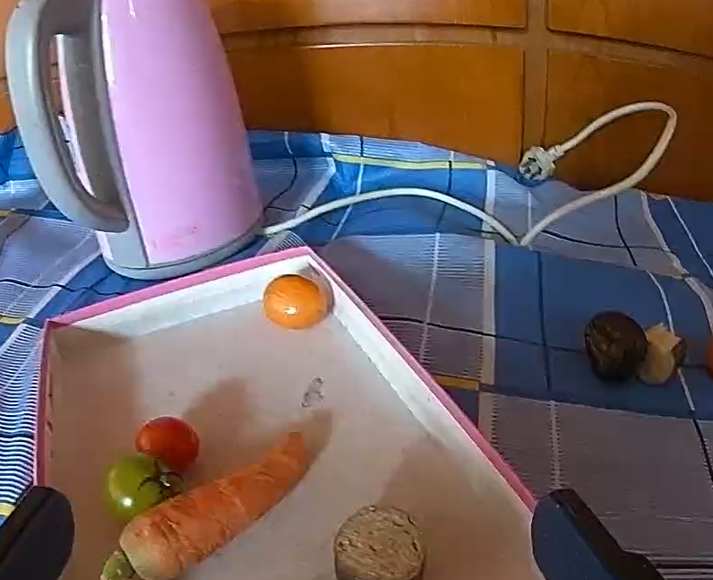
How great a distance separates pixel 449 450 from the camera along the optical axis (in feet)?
0.80

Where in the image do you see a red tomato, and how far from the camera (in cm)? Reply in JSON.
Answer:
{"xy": [168, 440], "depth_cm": 23.4}

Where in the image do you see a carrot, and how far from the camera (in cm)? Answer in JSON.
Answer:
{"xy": [218, 507], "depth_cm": 20.0}

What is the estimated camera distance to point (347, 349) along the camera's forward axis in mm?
320

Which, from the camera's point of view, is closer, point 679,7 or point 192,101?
point 192,101

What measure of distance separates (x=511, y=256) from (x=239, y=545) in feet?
0.90

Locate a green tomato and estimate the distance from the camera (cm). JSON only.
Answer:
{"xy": [134, 485], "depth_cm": 20.4}

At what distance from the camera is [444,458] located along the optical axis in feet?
0.81

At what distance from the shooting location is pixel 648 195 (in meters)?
0.50

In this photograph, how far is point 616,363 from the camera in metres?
0.29

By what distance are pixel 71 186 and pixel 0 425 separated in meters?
0.16

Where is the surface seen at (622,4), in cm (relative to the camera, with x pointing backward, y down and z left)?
(-43.4, -27.6, -26.0)

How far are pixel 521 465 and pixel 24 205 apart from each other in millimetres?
588

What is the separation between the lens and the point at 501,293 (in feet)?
1.22

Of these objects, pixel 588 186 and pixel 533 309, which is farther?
pixel 588 186

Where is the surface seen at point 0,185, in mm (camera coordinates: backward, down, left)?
(-632, -154, 483)

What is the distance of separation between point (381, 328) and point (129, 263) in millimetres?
215

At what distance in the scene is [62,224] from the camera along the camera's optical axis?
0.51m

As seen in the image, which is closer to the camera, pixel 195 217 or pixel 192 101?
pixel 192 101

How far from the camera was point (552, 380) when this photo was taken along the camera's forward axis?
0.991ft

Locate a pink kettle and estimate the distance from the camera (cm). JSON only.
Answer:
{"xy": [155, 107], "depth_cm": 34.3}
